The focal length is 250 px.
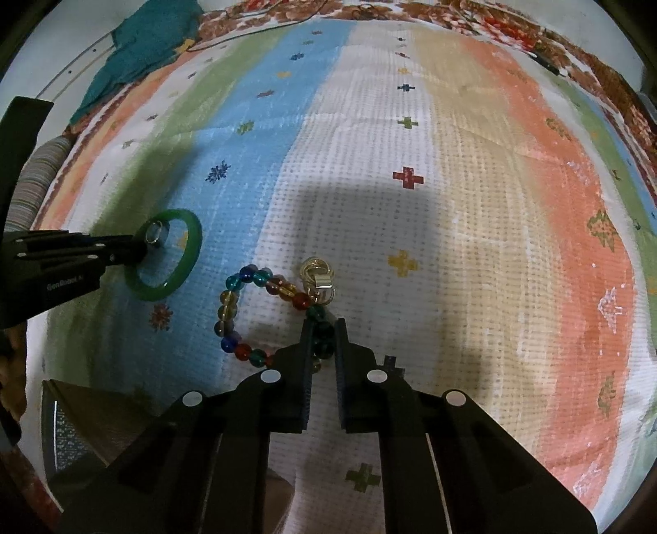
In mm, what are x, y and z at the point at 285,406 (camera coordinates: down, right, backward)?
(40, -12, -65)

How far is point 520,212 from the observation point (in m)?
0.13

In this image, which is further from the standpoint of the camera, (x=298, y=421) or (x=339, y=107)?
(x=339, y=107)

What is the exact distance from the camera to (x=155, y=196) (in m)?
0.18

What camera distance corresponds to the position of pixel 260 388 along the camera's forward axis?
0.07 metres

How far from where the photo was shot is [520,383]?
0.10 meters

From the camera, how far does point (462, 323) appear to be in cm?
11.3

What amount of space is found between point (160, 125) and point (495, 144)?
0.36 meters

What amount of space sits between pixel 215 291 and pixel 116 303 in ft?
0.31

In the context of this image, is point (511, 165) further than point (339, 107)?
No

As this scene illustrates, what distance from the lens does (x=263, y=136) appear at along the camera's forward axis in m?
0.18

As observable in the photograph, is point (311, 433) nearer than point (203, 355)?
Yes

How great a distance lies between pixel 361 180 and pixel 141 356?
0.609 ft

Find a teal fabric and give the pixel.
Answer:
(140, 54)

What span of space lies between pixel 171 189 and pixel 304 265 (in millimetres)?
145

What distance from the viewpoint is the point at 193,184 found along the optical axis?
17.5 cm

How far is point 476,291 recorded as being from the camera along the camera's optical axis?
118 millimetres

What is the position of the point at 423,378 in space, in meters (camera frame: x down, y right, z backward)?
(0.052, 0.046, -0.106)
